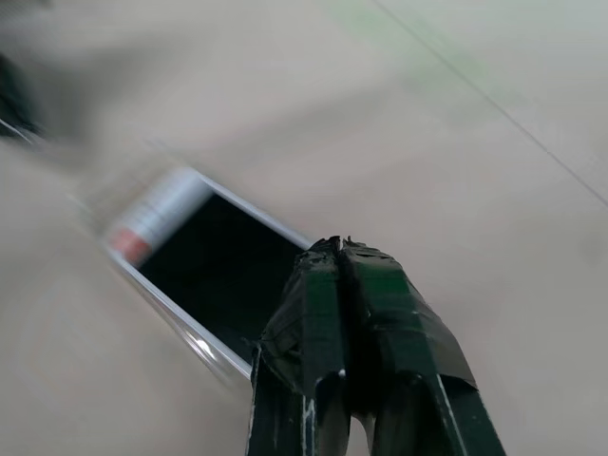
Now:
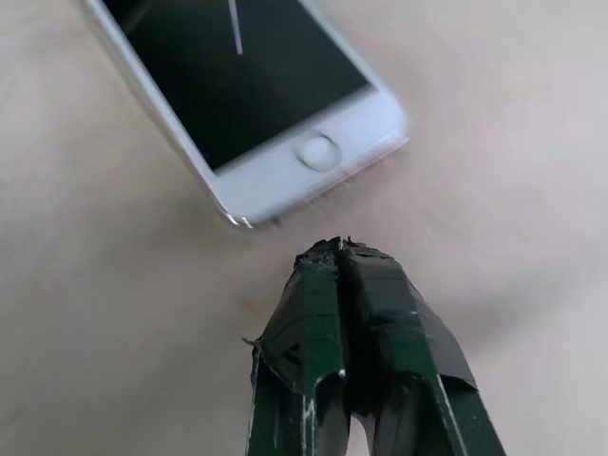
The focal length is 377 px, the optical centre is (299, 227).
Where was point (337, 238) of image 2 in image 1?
on the gripper
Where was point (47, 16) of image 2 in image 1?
[158, 328]
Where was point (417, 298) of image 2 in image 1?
on the gripper
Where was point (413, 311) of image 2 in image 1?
on the gripper
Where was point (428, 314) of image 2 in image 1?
on the gripper
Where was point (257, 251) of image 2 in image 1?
out of view
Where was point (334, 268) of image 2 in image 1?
on the gripper
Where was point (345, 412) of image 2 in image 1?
on the gripper
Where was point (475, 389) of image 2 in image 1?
on the gripper
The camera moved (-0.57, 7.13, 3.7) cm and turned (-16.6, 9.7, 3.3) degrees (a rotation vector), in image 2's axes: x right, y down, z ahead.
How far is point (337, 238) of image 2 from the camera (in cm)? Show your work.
In image 1: it moves with the camera, so can't triangulate
Estimated depth ~ 9.5 cm
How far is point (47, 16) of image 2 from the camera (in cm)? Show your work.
In image 1: (158, 328)
Lens distortion: small
With the camera's turn undone = (158, 328) rotated by (16.6, -9.7, -3.3) degrees = (90, 230)
Parallax in y = 230 - 16 = 214 px
Pixels from centre = 230 - 227 = 3 px
Depth = (focal length * move down - pixels from centre * move ahead) / parallax = (377 * 7.13 - 3 * 3.7) / 214 = (2688.01 - 11.1) / 214 = 2676.91 / 214 = 12.5 cm
